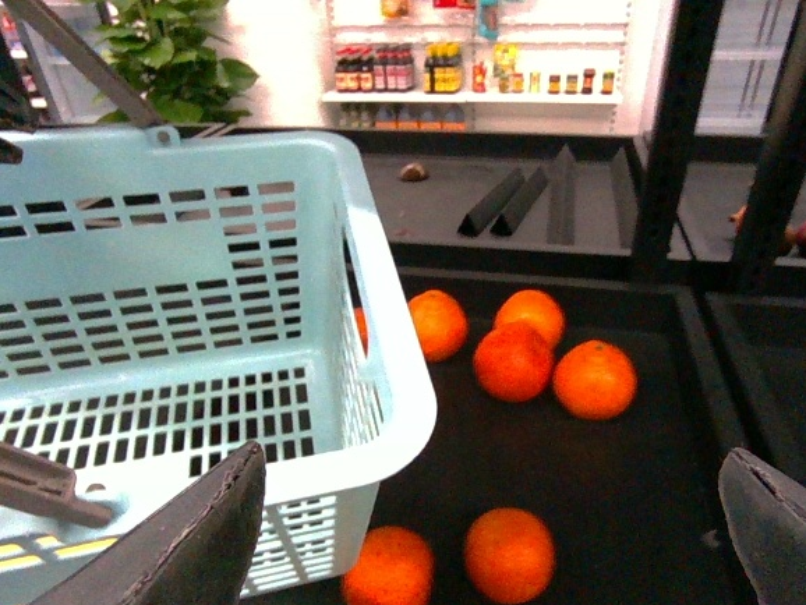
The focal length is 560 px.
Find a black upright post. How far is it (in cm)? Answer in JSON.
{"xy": [670, 138], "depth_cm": 71.1}
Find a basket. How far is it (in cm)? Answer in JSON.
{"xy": [377, 363], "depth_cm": 25.5}
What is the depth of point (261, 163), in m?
0.383
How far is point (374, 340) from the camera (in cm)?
26.0
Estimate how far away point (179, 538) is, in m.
0.073
